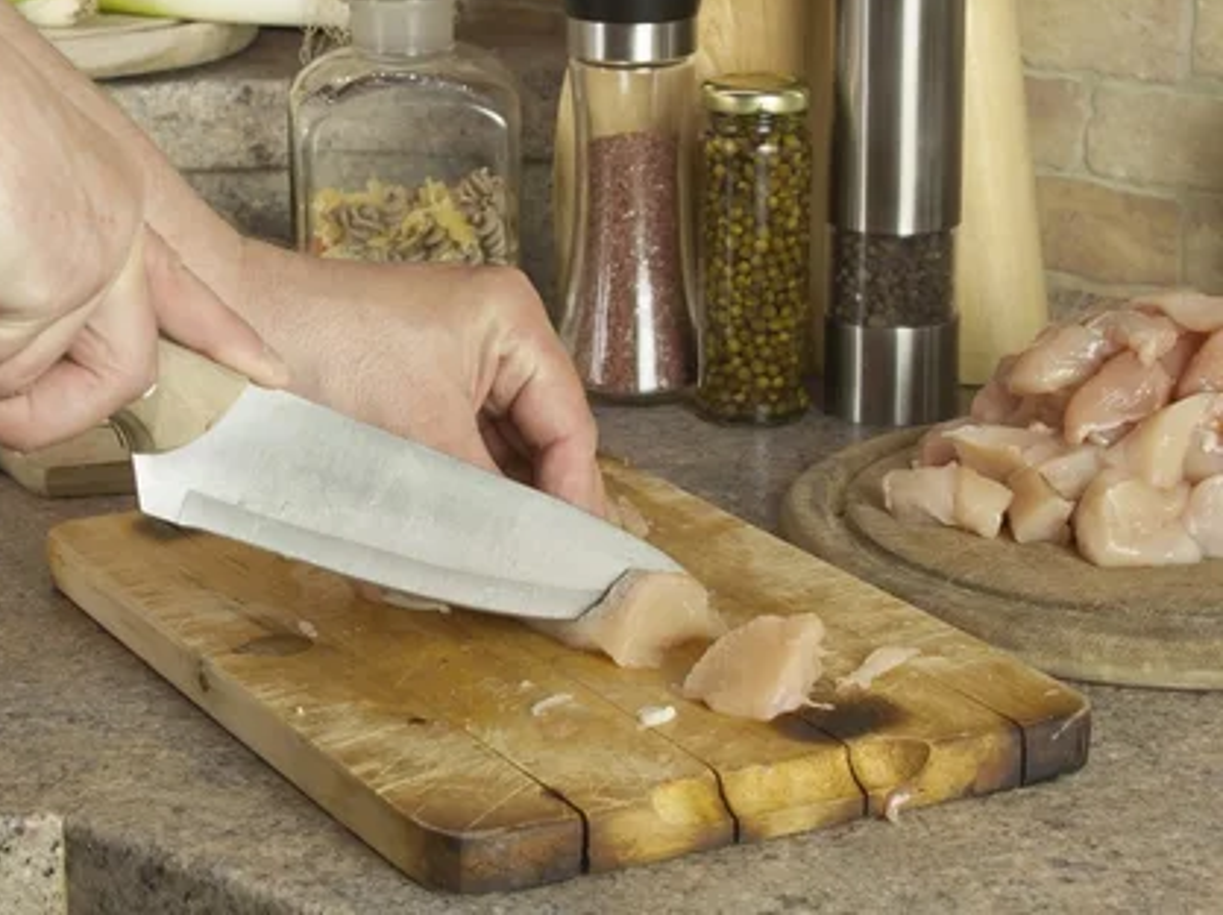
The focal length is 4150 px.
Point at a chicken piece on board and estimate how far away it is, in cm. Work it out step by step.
Pixel: (640, 620)
Edge pixels: (541, 631), (708, 605)
Size in pixels = √((708 − 541)² + (631 − 605)²) = 169 px
Actual size ≈ 5.2 cm
Depth = focal length × actual size / size in pixels = 4150 × 5.2 / 169 = 127.7 cm
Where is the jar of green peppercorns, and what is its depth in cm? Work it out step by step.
Pixel: (752, 247)
Edge pixels: (752, 420), (755, 74)
Size in pixels = √((755 − 752)² + (420 − 74)²) = 346 px
Actual size ≈ 12.7 cm
Depth = focal length × actual size / size in pixels = 4150 × 12.7 / 346 = 152.3 cm
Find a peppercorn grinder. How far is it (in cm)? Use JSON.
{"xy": [898, 127], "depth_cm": 150.8}
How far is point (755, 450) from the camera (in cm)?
151.0
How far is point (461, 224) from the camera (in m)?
1.577
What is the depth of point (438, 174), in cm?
158.3
